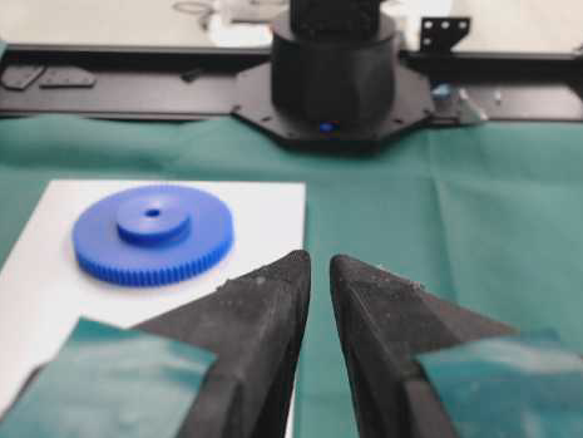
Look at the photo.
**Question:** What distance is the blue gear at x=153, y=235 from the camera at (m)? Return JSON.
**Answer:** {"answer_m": 0.60}

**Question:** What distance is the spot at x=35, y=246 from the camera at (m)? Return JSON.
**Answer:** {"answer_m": 0.63}

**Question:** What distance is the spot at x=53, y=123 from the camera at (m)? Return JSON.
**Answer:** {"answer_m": 0.80}

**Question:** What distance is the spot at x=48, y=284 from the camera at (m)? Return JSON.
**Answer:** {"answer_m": 0.59}

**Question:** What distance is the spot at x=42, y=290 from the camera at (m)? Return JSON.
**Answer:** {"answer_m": 0.58}

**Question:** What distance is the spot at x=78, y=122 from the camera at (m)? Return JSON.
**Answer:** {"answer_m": 0.80}

